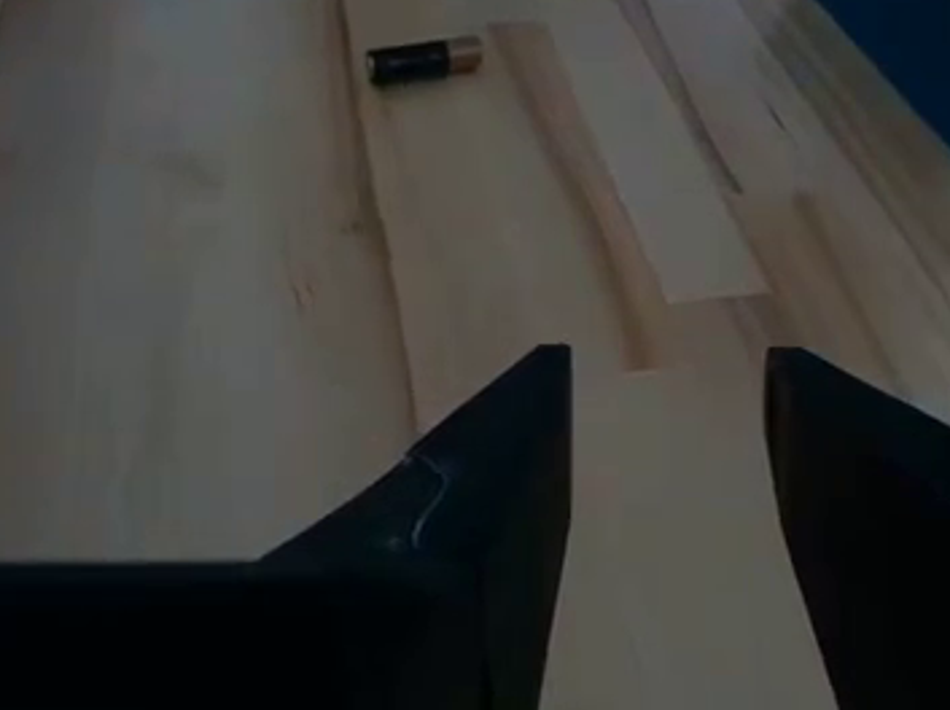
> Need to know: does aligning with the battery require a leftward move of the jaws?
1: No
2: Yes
2
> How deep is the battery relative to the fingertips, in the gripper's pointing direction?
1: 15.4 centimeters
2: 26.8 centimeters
2
